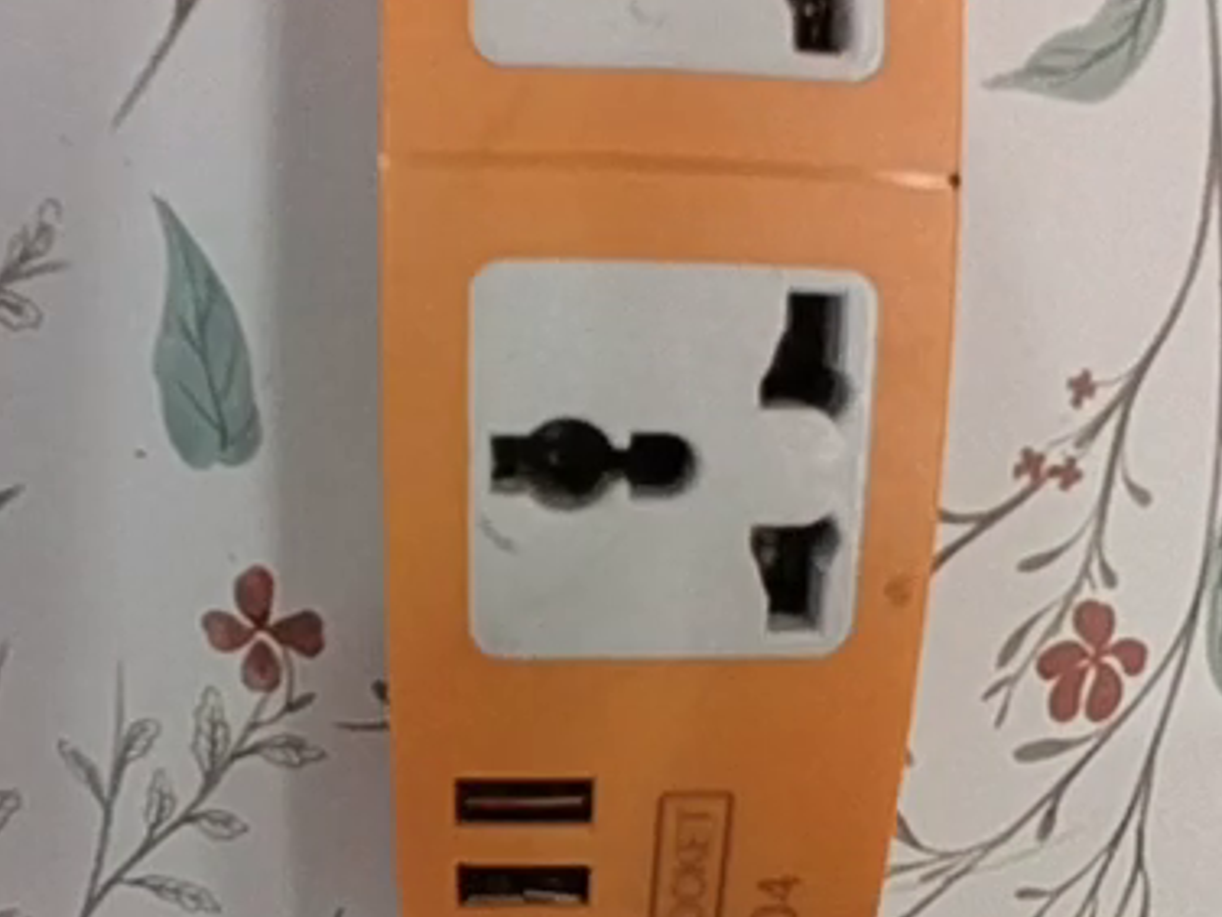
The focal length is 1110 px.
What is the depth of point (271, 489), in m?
0.13
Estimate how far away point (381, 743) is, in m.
0.14
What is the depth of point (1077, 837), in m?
0.13
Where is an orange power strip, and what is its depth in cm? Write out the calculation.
Pixel: (645, 817)
Edges: (385, 442), (940, 442)
Size in the image = 940 - 385 = 555 px
True size ≈ 4.8 cm
Depth = focal length × true size / size in the image = 1110 × 4.8 / 555 = 9.6 cm
